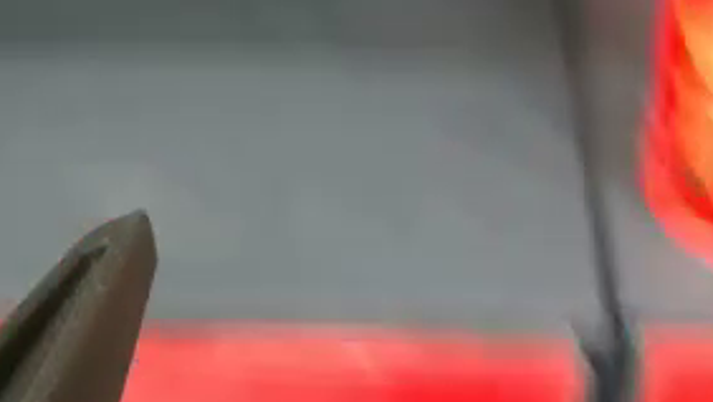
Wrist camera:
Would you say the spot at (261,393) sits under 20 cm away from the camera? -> No
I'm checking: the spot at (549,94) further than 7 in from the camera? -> Yes
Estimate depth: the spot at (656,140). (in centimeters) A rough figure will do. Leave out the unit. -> 26
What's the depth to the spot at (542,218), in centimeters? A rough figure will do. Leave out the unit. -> 28
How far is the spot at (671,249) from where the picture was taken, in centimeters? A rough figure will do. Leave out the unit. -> 26
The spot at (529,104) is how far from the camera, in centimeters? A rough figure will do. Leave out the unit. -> 32
